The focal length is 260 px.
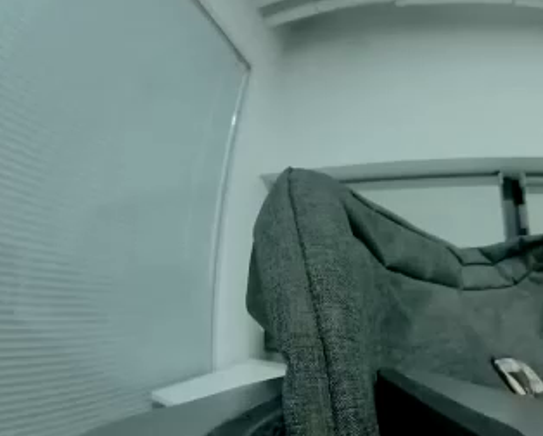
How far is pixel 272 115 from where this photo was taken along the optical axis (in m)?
1.575

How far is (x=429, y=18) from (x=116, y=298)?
2166mm

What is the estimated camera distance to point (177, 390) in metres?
0.878

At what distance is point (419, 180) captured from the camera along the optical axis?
1.175 meters

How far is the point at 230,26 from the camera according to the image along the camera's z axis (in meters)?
1.238

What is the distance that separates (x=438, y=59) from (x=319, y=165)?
3.026ft

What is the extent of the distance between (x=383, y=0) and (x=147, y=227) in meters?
1.639

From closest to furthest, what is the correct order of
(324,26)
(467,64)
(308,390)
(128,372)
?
(308,390), (128,372), (467,64), (324,26)

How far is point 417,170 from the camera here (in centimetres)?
114.3

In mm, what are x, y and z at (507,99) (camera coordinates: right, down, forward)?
(1122, -644, 907)

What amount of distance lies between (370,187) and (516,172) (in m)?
0.764

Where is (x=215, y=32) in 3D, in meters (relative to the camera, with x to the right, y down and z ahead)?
(-0.314, -0.895, 1.182)

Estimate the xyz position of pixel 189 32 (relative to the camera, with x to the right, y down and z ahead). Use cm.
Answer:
(-39.4, -80.0, 105.5)

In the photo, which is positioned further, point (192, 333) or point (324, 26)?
point (324, 26)

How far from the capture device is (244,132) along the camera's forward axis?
4.550ft

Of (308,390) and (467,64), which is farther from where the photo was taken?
(467,64)

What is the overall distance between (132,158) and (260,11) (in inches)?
48.80

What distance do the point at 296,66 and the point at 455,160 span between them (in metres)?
1.176

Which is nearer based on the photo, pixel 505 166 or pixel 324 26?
pixel 505 166

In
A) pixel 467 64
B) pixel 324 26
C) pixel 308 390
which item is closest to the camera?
pixel 308 390

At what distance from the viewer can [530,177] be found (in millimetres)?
879

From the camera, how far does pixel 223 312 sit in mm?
1196

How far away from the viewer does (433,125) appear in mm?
1072
